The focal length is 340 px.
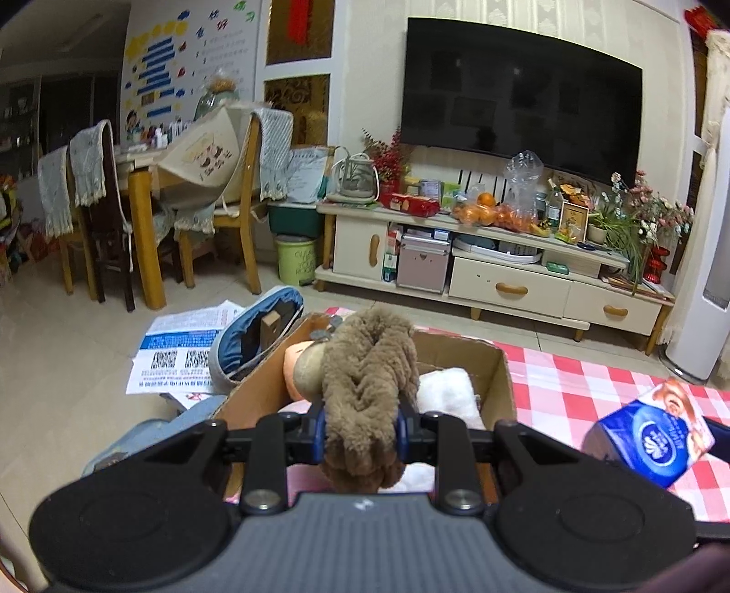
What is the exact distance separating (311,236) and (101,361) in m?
1.059

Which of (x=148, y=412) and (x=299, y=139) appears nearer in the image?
(x=148, y=412)

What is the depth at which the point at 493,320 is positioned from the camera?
1.404m

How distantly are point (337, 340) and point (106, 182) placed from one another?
1.410m

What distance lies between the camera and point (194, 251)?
1667 millimetres

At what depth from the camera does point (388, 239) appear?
53.78 inches

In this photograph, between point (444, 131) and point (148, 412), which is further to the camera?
point (444, 131)

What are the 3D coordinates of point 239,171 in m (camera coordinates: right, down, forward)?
(-0.515, -0.605, 1.246)

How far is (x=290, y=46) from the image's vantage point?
50.74 inches

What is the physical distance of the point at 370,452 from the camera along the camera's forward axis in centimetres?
11.4

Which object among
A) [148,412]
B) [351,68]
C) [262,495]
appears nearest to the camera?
[262,495]

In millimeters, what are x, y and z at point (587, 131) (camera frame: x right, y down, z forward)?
(977, -815, 1076)

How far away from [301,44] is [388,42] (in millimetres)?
441

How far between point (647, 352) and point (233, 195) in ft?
6.676

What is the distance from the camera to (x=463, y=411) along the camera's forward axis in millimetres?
248

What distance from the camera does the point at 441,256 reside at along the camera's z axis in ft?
4.247

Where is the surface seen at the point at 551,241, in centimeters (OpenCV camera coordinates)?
(73.8, -30.2, 117.3)

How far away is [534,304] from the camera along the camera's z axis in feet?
4.164

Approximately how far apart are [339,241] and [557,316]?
0.986m

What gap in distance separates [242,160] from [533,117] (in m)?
1.241

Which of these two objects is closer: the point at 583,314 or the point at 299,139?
the point at 583,314

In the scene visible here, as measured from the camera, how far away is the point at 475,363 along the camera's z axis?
318 millimetres

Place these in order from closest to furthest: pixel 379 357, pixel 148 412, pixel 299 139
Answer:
1. pixel 379 357
2. pixel 148 412
3. pixel 299 139
